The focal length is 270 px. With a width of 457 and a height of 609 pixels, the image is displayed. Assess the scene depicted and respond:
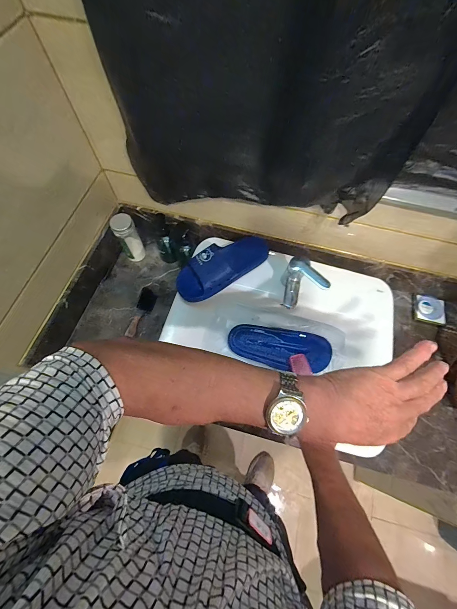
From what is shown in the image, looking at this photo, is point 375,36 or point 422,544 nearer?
point 375,36

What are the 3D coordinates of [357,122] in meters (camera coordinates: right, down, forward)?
(0.192, -0.272, 0.408)

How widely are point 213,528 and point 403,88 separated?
23.15 inches

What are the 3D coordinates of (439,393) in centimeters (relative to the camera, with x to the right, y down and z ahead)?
(24.4, 10.3, 31.6)

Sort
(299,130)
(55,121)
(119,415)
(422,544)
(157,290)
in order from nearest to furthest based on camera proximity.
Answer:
(119,415) → (299,130) → (55,121) → (157,290) → (422,544)

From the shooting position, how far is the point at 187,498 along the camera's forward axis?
32.2 cm

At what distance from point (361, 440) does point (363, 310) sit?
0.46m

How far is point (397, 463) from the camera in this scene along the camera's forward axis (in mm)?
664

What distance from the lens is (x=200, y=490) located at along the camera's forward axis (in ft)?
1.13

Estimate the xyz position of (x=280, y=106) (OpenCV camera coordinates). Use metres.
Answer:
(0.082, -0.312, 0.432)

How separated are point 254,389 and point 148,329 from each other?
1.764ft

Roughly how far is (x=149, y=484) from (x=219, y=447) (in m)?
0.96

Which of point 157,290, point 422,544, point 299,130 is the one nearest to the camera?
point 299,130

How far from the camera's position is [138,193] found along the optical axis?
81.9cm

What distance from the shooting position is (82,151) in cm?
63.4

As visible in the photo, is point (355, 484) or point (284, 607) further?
point (355, 484)

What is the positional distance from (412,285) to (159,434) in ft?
3.85

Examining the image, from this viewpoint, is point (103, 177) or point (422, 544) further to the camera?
point (422, 544)

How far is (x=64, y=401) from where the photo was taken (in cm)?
22.0

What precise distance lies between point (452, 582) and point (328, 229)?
1.52 metres

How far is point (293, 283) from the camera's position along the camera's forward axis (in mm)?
658

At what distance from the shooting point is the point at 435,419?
2.317 feet

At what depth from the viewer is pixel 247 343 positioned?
2.359 feet
